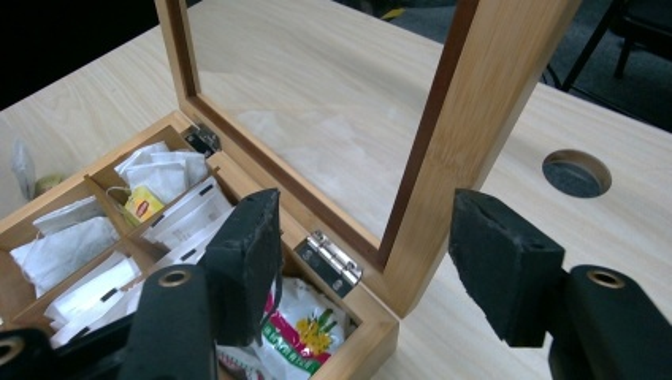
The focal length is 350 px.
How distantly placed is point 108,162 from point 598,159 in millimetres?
386

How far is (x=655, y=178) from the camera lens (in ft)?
0.88

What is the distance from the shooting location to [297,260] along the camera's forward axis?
19.5 cm

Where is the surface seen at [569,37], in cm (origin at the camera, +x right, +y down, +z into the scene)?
(91.5, -59.6, 133.3)

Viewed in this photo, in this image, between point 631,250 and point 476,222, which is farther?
point 631,250

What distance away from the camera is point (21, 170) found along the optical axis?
300mm

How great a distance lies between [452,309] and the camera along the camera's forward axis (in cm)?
23.3

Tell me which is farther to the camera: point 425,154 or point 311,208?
point 311,208

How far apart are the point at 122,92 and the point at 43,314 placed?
0.31 m

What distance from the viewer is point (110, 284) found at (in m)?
0.20

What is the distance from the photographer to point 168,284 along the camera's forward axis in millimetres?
64

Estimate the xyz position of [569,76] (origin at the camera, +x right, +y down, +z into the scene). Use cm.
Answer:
(63.1, -30.4, 92.0)

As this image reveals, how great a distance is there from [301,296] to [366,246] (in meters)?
0.05

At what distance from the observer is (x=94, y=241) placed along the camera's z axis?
0.736 ft

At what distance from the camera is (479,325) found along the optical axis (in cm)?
22.5

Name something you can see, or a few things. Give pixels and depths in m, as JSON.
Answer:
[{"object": "post", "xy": [476, 149], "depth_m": 0.085}]

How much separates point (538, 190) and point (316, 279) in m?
0.20
